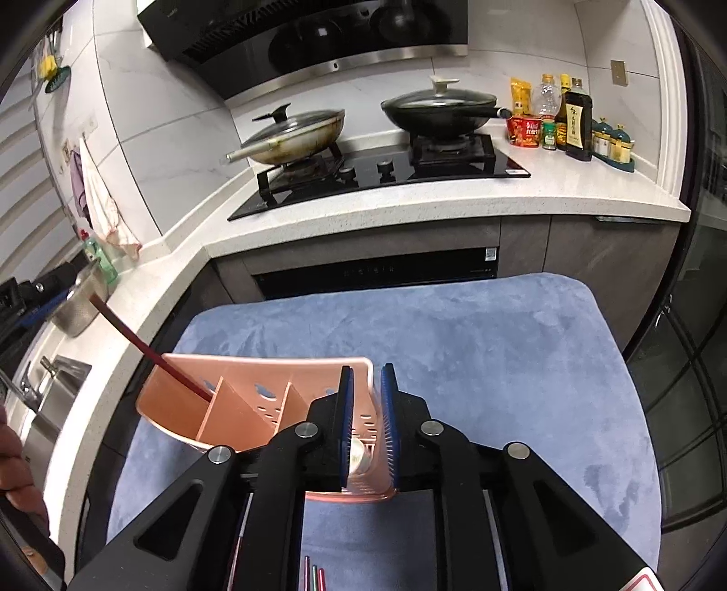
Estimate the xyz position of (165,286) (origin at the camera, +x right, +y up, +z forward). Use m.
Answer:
(-0.434, 0.042, 0.497)

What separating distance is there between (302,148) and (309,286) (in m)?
0.367

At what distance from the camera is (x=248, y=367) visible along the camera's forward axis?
18.2cm

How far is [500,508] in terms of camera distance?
5.1 cm

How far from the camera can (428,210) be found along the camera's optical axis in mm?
501

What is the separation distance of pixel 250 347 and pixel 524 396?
367mm

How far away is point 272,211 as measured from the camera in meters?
0.628

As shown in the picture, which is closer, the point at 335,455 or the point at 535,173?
the point at 335,455

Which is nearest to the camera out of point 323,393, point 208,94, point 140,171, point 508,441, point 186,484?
point 186,484

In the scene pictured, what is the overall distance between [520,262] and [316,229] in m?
0.460

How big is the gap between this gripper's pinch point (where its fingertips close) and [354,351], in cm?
21.8

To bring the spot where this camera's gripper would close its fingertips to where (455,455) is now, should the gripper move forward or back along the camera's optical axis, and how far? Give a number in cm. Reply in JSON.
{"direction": "back", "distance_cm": 6.7}

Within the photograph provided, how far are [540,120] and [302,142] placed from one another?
2.506ft

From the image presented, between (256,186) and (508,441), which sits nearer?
(508,441)

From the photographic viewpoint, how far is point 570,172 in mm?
523

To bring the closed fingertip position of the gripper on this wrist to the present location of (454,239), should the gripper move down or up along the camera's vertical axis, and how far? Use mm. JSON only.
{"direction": "up", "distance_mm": 172}

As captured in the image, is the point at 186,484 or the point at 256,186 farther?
the point at 256,186

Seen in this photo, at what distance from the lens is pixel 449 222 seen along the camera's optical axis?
0.524m

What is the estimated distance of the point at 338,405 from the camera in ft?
0.288

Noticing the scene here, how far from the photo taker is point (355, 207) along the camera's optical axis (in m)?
0.531

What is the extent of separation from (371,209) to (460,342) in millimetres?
316

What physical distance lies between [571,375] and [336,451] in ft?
0.991

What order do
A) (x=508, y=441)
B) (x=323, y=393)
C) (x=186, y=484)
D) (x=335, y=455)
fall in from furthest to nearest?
(x=508, y=441), (x=323, y=393), (x=335, y=455), (x=186, y=484)

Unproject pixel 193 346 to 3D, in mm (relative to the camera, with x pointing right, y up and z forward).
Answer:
(-297, -70, 418)

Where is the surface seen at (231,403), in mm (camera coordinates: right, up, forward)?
(-109, -79, 200)

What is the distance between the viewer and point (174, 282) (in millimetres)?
507

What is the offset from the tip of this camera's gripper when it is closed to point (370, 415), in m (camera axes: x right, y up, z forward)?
(0.002, -0.034, 0.042)
